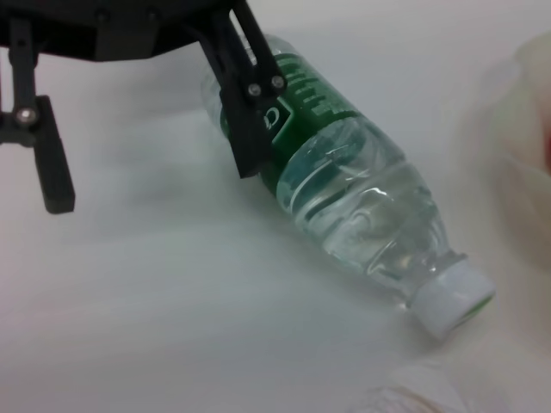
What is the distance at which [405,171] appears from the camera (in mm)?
229

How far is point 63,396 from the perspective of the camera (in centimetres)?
22.3

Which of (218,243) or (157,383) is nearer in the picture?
(157,383)

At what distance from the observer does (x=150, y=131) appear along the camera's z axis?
12.34 inches

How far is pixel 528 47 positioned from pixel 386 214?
0.14 metres

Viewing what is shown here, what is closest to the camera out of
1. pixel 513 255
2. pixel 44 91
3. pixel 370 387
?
pixel 370 387

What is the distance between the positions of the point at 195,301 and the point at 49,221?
3.62 inches

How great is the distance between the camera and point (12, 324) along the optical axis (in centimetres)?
24.2

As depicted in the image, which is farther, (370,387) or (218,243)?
(218,243)

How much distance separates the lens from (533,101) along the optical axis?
0.28 metres

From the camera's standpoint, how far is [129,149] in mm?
305

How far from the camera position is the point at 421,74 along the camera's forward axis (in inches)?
13.68

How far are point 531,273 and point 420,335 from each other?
0.07 m

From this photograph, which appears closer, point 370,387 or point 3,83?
point 370,387

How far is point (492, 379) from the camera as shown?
230 mm

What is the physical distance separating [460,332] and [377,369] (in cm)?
4.4

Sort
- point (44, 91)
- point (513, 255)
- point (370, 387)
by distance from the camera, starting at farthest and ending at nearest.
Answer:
1. point (44, 91)
2. point (513, 255)
3. point (370, 387)

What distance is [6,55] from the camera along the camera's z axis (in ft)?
1.15

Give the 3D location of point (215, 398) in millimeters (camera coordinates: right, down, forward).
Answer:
(-28, 82, 223)

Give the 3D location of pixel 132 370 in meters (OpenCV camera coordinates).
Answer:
(-0.065, 0.071, 0.230)

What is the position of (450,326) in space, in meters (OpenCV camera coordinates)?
(0.068, 0.048, 0.209)

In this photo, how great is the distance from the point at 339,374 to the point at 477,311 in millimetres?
65

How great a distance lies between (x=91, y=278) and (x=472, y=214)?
19.9 centimetres
